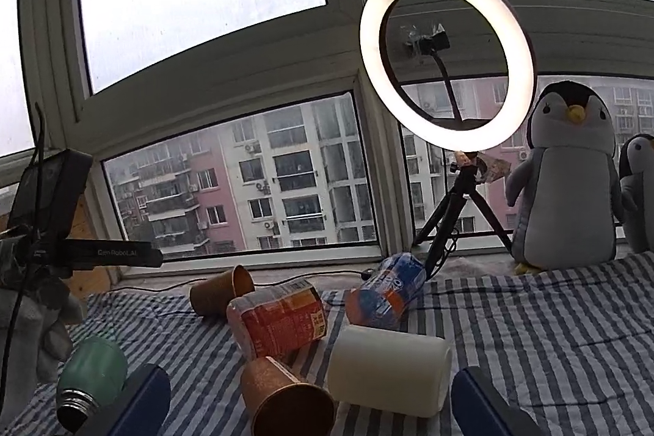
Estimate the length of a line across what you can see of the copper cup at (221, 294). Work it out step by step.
Actual size ~ 10.0 cm
Edge pixels: (193, 307), (252, 281)
Apparent size = sqrt((252 - 193)**2 + (307 - 281)**2) = 64 px
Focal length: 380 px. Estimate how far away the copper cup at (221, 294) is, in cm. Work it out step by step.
Distance from the camera = focal length * actual size / apparent size = 380 * 10.0 / 64 = 59.4 cm
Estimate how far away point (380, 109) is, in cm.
56.0
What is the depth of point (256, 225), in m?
0.770
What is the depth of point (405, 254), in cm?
49.8
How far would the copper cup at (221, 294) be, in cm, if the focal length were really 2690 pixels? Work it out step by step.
Distance from the camera = focal length * actual size / apparent size = 2690 * 10.0 / 64 = 420.3 cm
